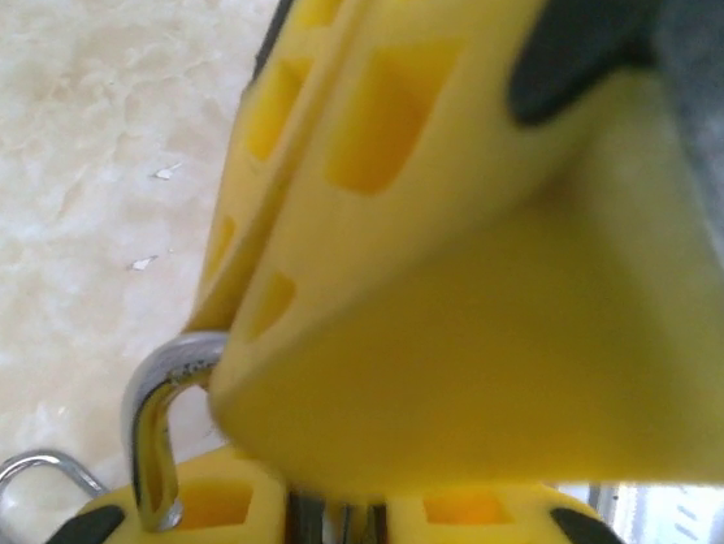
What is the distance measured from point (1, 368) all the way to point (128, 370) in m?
0.05

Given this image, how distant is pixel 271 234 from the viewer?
43 millimetres

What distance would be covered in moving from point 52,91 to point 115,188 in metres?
0.06

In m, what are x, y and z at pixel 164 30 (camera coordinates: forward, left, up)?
(0.290, 0.116, 0.141)

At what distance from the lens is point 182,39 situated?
0.29 meters

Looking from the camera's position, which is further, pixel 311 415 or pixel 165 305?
pixel 165 305

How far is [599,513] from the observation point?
29.4 centimetres

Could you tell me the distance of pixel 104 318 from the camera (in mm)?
225

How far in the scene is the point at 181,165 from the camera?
0.871 ft

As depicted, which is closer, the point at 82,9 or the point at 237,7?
the point at 82,9

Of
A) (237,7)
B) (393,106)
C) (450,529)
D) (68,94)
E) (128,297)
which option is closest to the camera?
(393,106)

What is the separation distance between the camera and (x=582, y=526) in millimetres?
63

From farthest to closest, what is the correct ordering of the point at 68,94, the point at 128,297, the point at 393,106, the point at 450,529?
1. the point at 68,94
2. the point at 128,297
3. the point at 450,529
4. the point at 393,106

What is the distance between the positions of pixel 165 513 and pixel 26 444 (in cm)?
18.1

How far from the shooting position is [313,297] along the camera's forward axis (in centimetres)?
3.5

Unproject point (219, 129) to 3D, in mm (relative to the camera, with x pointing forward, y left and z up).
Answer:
(282, 80, 80)

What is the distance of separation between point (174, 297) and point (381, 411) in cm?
22.4

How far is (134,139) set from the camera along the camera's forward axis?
260mm

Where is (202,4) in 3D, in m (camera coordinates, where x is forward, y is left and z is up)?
(0.307, 0.099, 0.165)

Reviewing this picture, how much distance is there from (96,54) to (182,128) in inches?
2.43

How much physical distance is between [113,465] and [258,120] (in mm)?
204

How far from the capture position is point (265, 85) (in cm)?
5.5

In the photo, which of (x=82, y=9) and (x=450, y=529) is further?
(x=82, y=9)
